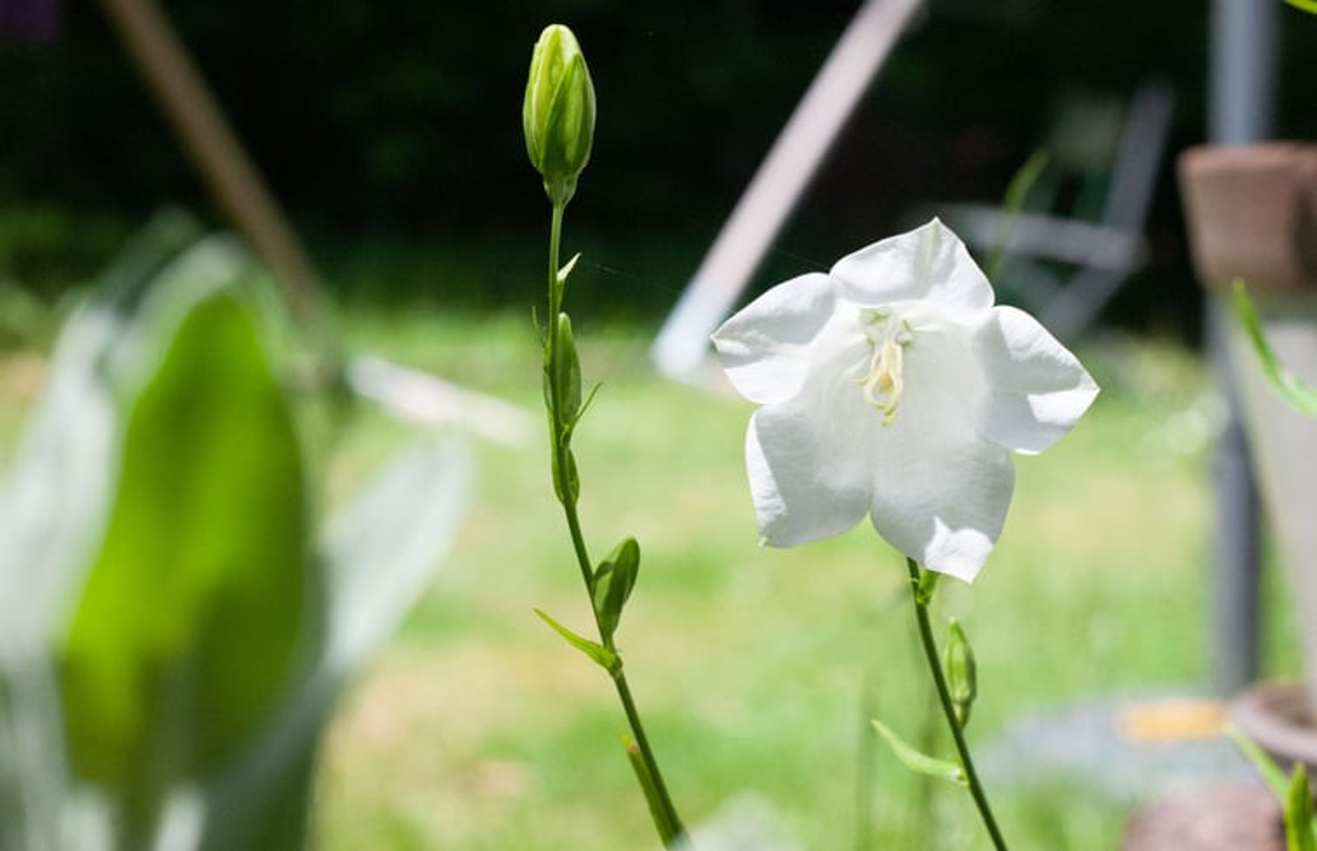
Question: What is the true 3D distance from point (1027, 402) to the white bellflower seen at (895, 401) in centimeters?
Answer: about 2.0 cm

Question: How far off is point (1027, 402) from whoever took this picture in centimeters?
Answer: about 39.2 cm

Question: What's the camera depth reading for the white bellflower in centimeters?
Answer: about 39.6 cm

